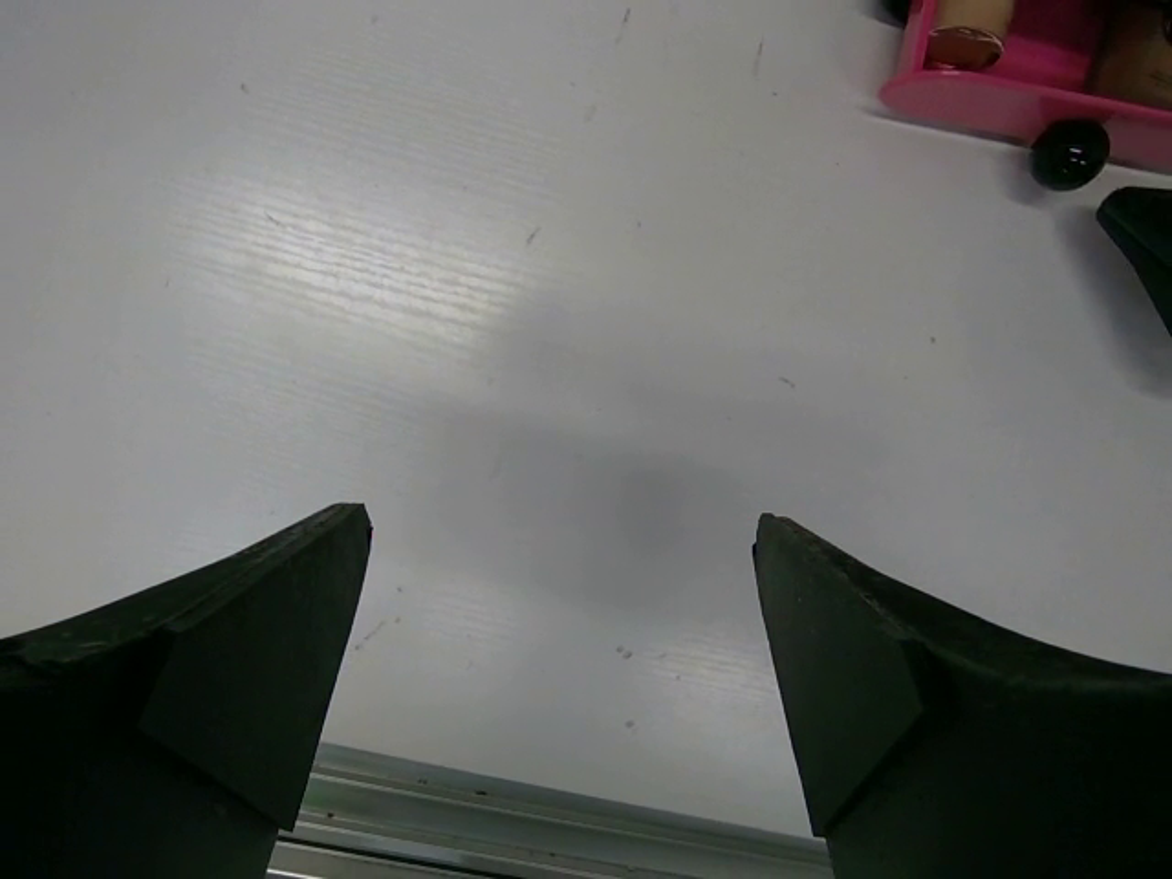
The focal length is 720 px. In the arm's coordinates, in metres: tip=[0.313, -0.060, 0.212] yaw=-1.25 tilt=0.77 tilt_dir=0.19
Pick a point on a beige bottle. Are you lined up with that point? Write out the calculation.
Beige bottle: at (971, 28)
Going straight down, the gripper lands at: (526, 431)
Gap right in the image ≈ 0.181 m
Gap up in the image ≈ 0.171 m
Image right, in the arm's axes = (cos(yaw), sin(yaw)) = (cos(-1.25), sin(-1.25)) = (0.315, -0.949)
Image up, in the arm's axes = (-sin(yaw), cos(yaw)) = (0.949, 0.315)
Move = gap right × image right + gap up × image up = 0.181 × (0.315, -0.949) + 0.171 × (0.949, 0.315) = (0.219, -0.118) m
Target = tip + move = (0.313, -0.060) + (0.219, -0.118) = (0.532, -0.178) m
Length of the move = √(0.219² + (-0.118)²) = 0.249 m
Lined up (within 0.02 m)? 0.249 ≥ 0.02, so no
